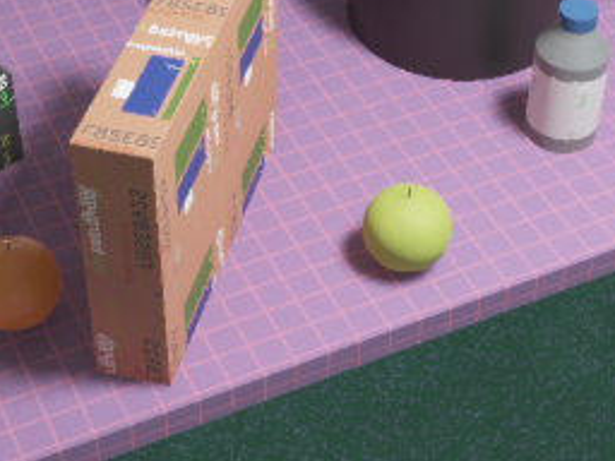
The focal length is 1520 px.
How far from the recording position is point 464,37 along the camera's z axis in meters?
1.248

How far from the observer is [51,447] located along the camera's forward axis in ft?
3.302

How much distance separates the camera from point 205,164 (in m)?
1.018

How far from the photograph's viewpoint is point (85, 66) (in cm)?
129.2

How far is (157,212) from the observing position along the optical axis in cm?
92.7

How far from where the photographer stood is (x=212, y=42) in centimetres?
97.6

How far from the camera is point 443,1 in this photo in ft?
4.017

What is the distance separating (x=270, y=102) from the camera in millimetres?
1177

